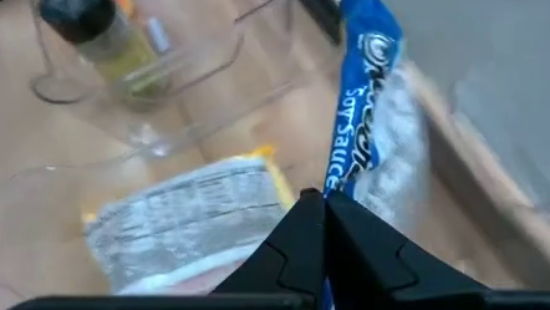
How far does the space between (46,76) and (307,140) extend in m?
0.26

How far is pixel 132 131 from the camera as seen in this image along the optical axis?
13.41 inches

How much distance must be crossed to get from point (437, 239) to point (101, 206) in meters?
0.25

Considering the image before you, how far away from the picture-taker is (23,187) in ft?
1.11

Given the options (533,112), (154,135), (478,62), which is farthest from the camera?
(478,62)

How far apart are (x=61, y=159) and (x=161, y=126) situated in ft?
0.29

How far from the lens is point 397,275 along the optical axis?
0.209 feet

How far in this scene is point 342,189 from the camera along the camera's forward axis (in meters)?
0.11

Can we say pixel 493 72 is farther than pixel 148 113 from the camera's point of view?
Yes

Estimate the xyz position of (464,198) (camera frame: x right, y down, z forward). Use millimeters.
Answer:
(124, 28, 260)

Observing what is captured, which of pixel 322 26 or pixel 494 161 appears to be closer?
pixel 494 161

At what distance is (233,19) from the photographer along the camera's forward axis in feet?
1.21

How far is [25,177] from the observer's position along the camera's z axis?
1.122 ft

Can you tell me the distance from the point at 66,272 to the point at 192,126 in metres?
0.14

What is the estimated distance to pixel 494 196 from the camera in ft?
0.81

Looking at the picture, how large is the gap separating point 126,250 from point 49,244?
0.12m

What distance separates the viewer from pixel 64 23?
0.852 ft

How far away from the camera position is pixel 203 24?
37.3cm

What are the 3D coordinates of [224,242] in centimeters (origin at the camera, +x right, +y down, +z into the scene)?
(-2.8, 4.8, 22.8)

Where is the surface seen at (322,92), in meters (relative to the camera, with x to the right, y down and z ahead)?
(0.038, -0.050, 0.320)

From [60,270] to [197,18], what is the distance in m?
0.24

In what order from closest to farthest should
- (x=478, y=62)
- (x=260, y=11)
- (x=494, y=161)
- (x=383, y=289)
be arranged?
1. (x=383, y=289)
2. (x=494, y=161)
3. (x=260, y=11)
4. (x=478, y=62)

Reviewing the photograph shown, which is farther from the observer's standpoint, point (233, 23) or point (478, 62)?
point (478, 62)
